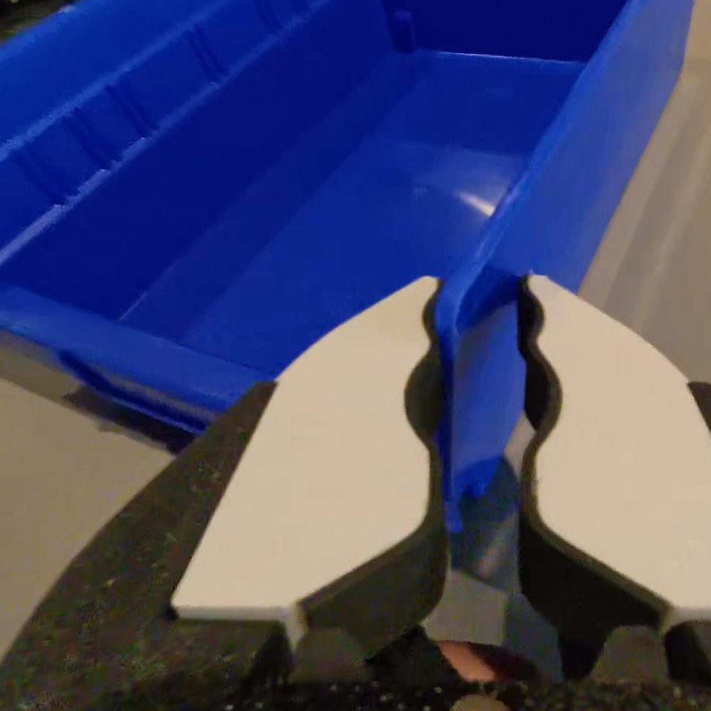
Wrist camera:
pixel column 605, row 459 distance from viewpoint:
3.0 in.
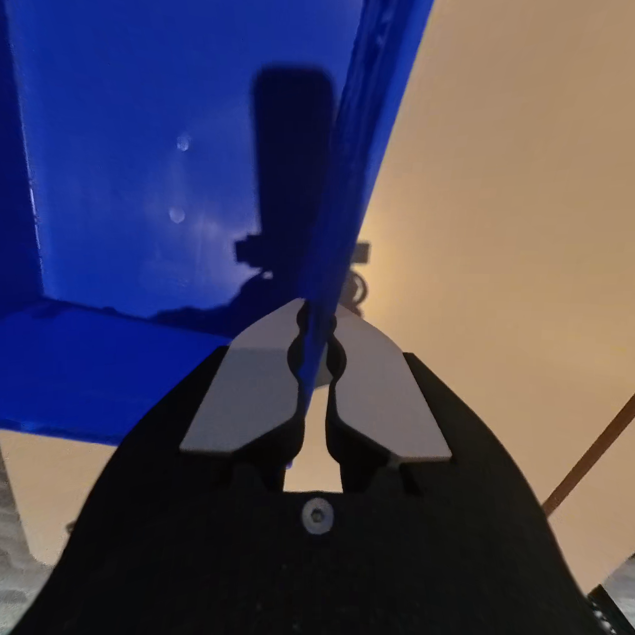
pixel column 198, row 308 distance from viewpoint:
8.2 in.
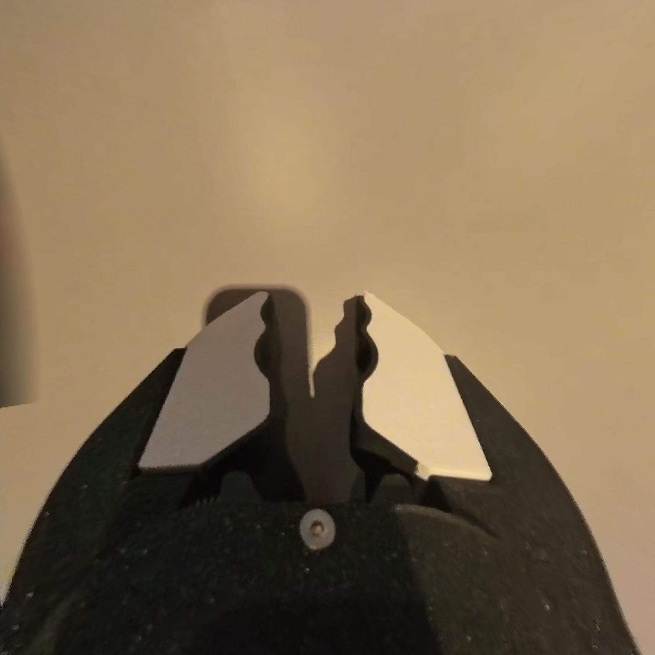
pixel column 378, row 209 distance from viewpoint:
6.1 in.
